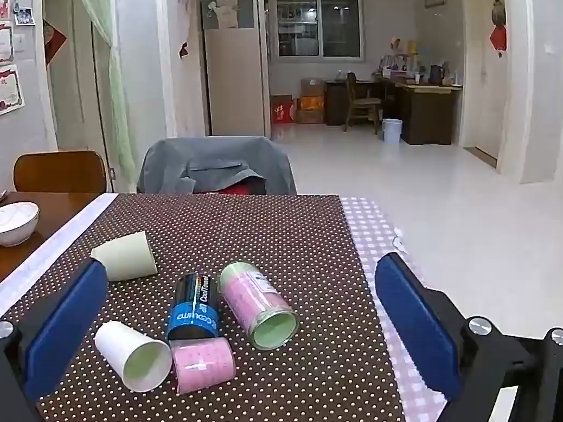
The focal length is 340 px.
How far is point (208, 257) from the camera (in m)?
0.604
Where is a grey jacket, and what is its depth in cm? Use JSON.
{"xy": [177, 165], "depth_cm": 111.5}
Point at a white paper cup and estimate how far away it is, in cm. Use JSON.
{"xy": [141, 359], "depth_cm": 34.5}
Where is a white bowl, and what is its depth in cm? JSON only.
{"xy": [14, 231], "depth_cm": 61.6}
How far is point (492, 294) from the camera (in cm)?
121.5
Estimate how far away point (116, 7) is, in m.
2.201
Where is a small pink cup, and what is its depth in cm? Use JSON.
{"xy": [204, 364], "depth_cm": 31.8}
